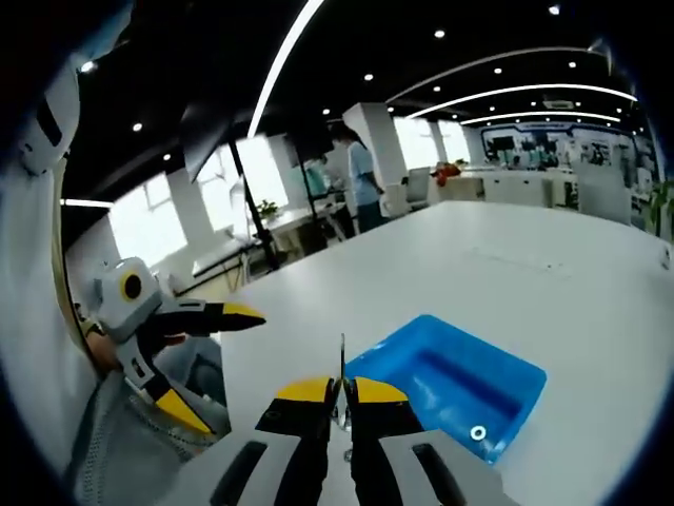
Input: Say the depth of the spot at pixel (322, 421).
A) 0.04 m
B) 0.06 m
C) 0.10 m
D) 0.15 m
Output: B)
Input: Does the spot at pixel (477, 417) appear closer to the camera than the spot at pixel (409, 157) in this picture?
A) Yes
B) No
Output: A)
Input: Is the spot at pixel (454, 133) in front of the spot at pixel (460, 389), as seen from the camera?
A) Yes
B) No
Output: B)
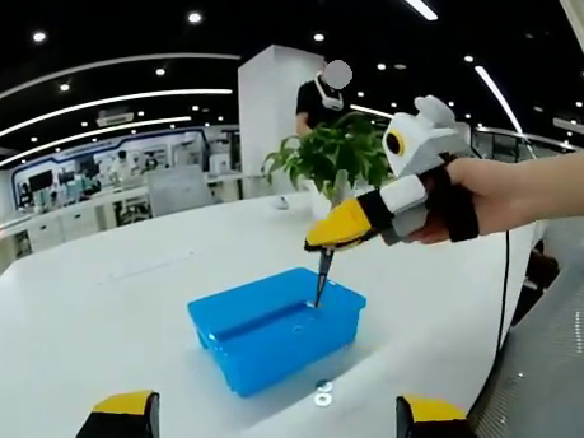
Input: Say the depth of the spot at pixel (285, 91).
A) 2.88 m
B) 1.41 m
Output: A)
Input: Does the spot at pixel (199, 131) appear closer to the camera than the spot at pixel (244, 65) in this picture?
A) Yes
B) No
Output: B)
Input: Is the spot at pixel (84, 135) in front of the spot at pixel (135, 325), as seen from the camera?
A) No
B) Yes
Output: A)
